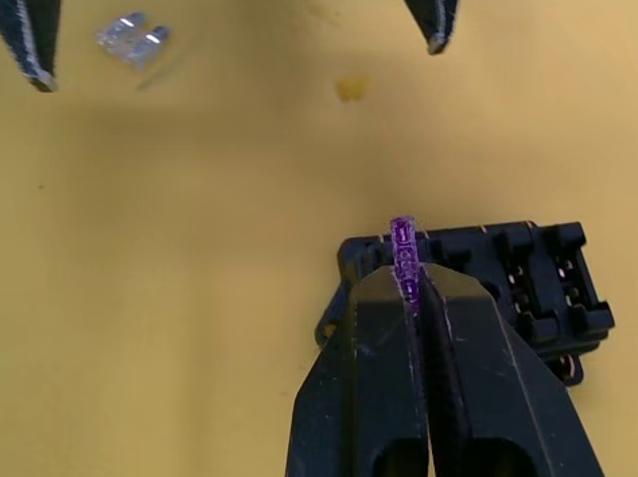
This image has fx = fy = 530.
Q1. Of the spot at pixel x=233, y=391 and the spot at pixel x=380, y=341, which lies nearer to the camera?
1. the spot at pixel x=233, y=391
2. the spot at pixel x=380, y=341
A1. 2

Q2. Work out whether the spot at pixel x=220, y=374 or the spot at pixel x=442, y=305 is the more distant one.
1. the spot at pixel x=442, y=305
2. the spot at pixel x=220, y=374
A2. 2

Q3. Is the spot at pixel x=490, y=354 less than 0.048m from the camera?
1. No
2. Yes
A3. 1

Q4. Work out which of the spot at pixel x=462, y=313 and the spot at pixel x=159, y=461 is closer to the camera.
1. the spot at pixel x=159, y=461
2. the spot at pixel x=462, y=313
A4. 2

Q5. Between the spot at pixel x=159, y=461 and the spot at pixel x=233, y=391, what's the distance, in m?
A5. 0.024m

